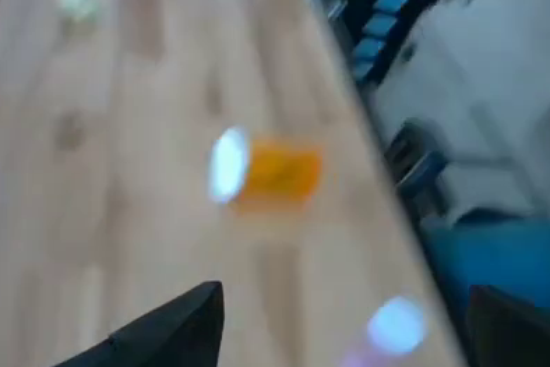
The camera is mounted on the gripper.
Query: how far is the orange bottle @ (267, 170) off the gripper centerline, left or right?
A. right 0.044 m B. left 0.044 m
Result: B. left 0.044 m
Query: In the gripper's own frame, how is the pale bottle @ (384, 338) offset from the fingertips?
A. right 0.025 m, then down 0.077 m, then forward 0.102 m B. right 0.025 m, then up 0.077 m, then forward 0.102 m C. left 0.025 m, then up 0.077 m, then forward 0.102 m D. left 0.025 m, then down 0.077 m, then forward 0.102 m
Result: A. right 0.025 m, then down 0.077 m, then forward 0.102 m
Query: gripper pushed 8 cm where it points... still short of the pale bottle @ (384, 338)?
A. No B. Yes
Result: B. Yes
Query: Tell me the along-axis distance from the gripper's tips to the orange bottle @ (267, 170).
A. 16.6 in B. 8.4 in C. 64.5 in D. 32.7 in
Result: B. 8.4 in
